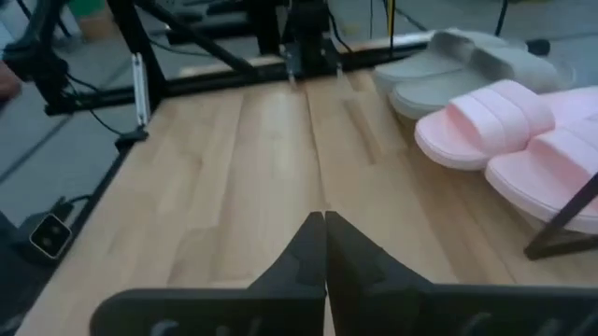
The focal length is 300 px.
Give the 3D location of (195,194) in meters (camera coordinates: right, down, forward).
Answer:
(-0.143, 0.035, 0.425)

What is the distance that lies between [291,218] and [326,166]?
107mm

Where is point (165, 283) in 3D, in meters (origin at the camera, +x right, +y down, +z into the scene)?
(-0.139, 0.120, 0.317)

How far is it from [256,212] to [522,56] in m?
0.407

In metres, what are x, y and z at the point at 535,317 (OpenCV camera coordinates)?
(0.029, 0.018, 0.037)

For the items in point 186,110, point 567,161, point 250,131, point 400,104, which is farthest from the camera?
point 186,110

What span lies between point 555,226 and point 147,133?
60.9 centimetres

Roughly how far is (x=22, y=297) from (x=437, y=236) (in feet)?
1.489

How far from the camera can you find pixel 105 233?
0.387 metres

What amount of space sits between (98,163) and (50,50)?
300 millimetres

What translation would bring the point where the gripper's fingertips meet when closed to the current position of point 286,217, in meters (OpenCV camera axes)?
(-0.024, 0.039, 0.261)

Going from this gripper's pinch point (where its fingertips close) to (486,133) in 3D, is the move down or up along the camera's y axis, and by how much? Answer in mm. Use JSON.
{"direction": "up", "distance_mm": 56}

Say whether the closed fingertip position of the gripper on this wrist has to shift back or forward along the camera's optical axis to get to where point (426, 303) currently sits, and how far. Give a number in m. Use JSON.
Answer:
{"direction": "back", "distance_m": 0.068}

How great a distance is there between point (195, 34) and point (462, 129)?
54.8 centimetres

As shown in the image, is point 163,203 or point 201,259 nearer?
point 201,259

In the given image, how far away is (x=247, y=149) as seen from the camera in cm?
49.7

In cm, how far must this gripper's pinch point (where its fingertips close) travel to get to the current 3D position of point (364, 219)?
25.3

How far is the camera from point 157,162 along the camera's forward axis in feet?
1.644

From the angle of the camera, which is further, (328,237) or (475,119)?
(475,119)

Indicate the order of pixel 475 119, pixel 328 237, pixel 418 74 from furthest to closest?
pixel 418 74 → pixel 475 119 → pixel 328 237

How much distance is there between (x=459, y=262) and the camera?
0.962 feet

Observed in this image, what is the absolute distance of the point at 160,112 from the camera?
2.133 feet

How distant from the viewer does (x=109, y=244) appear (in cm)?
37.3

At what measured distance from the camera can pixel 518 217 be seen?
326 millimetres

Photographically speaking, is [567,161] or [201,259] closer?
[567,161]

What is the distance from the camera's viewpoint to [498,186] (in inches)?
11.16

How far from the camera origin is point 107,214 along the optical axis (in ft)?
1.370
